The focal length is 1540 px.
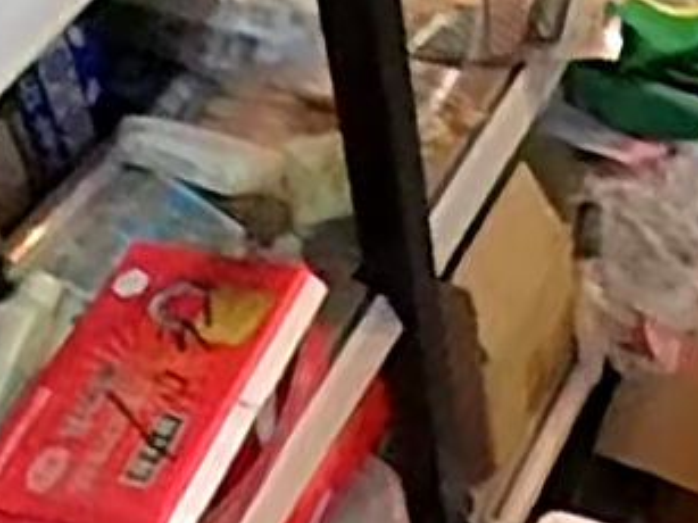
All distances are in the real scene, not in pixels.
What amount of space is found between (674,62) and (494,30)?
1.451ft

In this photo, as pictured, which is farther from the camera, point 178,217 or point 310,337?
point 178,217

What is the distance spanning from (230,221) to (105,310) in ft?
0.45

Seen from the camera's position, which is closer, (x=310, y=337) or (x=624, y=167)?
(x=310, y=337)

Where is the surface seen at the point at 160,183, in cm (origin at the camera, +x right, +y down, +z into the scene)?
(-11.0, -4.6, 91.5)

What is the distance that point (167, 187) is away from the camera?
0.92 m

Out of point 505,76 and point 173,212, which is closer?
point 173,212

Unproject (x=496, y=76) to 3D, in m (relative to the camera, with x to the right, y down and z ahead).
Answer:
(0.097, -0.122, 1.008)

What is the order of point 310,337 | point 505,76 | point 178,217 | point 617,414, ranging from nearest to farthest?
point 310,337 < point 178,217 < point 505,76 < point 617,414

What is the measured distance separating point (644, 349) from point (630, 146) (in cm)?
20.7

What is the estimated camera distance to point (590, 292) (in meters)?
1.30

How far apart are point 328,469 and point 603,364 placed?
30.0 centimetres

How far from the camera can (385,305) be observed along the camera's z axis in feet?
2.90

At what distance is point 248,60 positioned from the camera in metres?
0.98

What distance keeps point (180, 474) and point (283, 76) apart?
34.4 cm

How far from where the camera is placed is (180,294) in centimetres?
79.3

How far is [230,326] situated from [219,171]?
0.545 ft

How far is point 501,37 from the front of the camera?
1031 mm

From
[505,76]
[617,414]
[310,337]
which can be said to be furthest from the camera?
[617,414]

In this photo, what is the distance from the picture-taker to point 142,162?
920mm

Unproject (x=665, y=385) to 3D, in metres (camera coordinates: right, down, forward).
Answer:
(0.272, 0.107, 1.314)

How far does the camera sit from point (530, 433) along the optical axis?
1240 mm

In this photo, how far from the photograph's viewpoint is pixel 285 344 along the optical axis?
76.2cm
